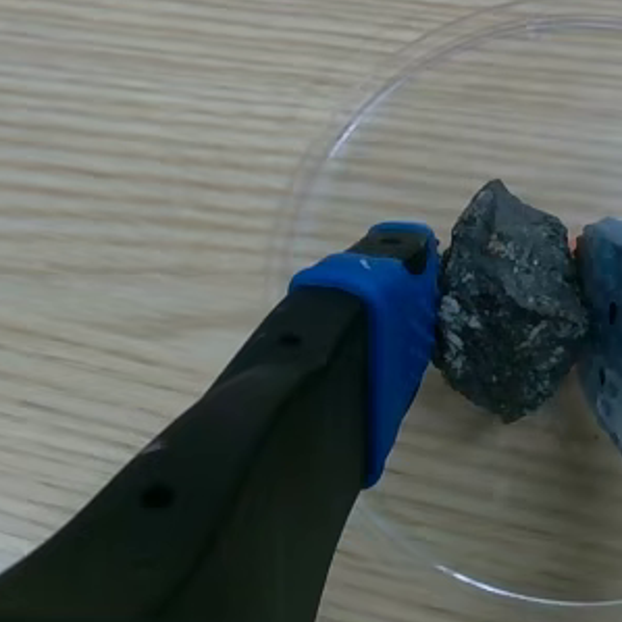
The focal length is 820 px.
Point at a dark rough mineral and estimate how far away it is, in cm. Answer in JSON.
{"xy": [512, 325], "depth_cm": 13.1}
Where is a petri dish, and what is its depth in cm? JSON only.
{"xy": [608, 107], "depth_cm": 13.7}
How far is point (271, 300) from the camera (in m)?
0.14
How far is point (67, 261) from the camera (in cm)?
14.4
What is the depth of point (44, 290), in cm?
14.3
